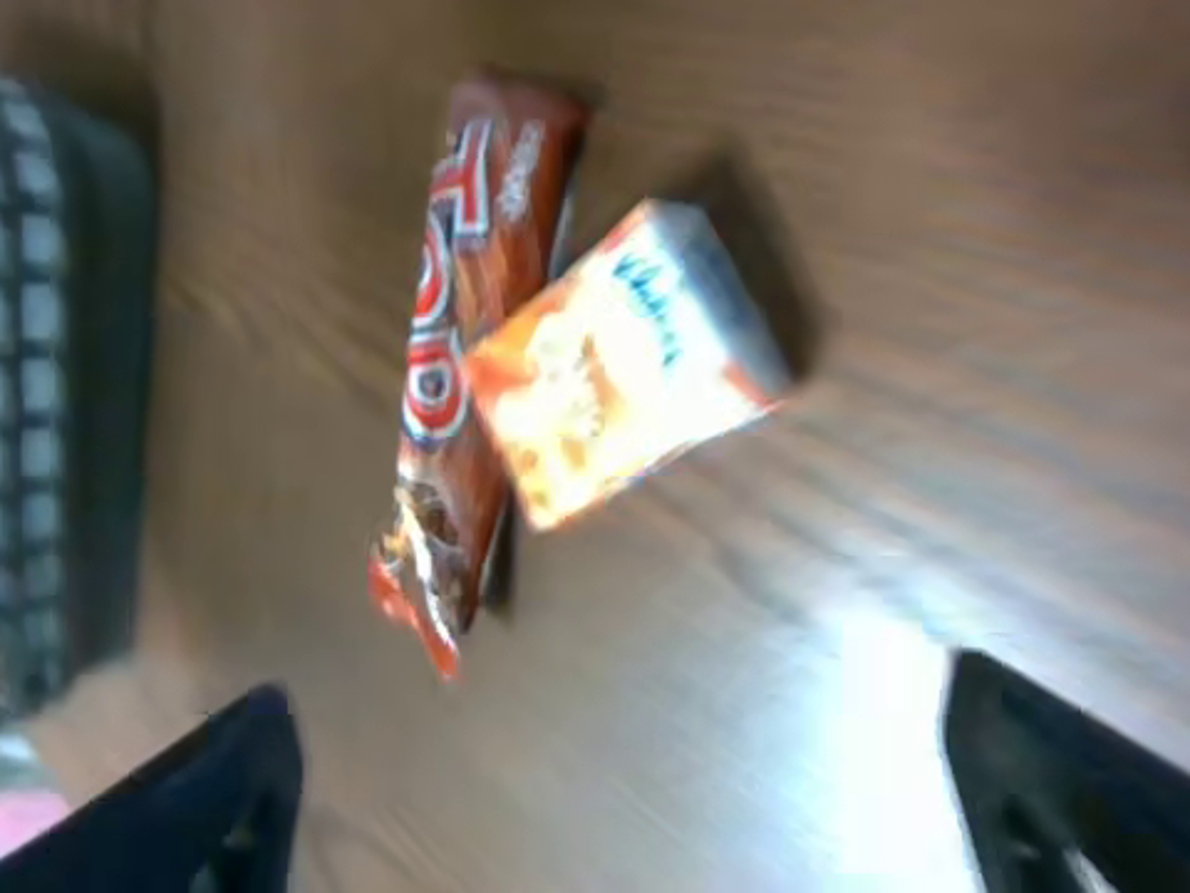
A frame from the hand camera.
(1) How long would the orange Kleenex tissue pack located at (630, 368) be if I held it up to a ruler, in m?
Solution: I'd put the orange Kleenex tissue pack located at (630, 368) at 0.077 m.
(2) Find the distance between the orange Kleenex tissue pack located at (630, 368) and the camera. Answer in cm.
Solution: I'd estimate 18.2 cm.
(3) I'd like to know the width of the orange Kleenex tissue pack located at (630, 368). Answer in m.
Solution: I'd say 0.049 m.
